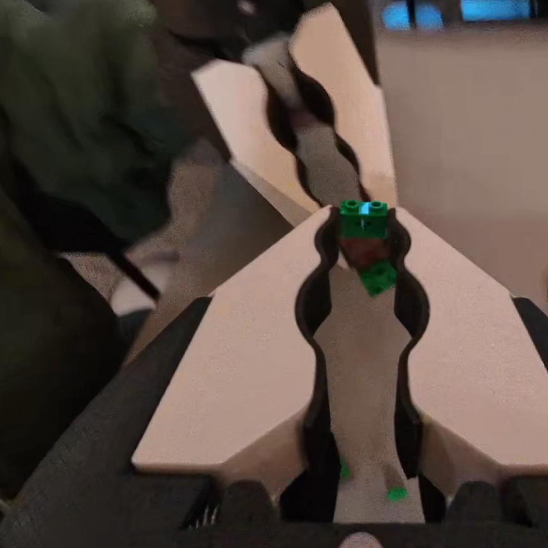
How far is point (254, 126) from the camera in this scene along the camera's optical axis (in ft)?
0.605

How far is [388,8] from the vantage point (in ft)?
1.272

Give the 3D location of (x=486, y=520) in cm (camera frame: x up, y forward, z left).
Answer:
(-3.1, 5.4, -2.8)

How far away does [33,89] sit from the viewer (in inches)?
11.32

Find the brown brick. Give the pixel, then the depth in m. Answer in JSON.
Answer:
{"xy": [360, 252], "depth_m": 0.169}

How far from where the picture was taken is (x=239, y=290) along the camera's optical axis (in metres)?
0.102

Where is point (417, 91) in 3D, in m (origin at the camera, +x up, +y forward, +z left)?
(0.140, 0.318, -0.114)

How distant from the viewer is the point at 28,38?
28.8cm

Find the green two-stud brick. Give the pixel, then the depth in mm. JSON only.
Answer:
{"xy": [362, 219], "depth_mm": 144}

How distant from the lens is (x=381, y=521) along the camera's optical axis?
184 millimetres

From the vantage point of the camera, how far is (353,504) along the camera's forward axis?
0.191m

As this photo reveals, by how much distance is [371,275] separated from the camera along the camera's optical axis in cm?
17.1
